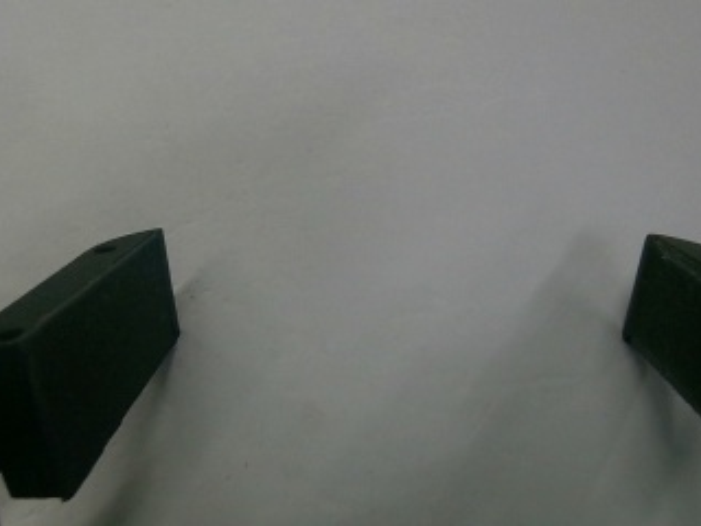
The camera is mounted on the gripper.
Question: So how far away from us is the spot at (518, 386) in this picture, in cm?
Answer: ~8.9cm.

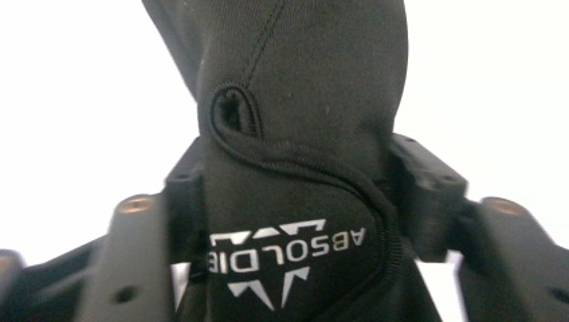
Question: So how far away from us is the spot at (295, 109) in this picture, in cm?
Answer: ~7.3cm.

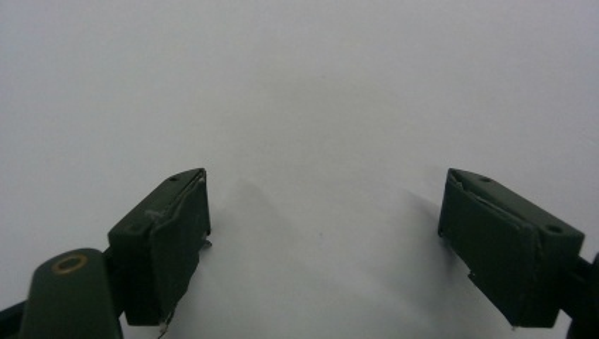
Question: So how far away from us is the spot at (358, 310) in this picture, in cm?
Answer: ~9.2cm.

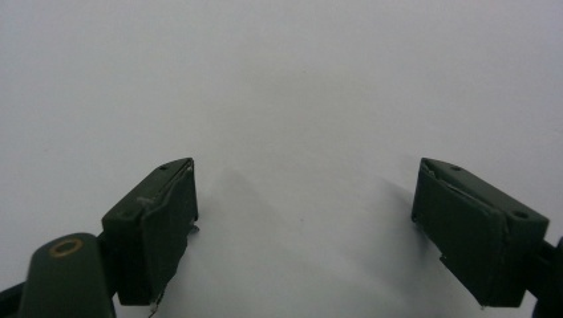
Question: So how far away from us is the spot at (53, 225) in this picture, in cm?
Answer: ~10.1cm.

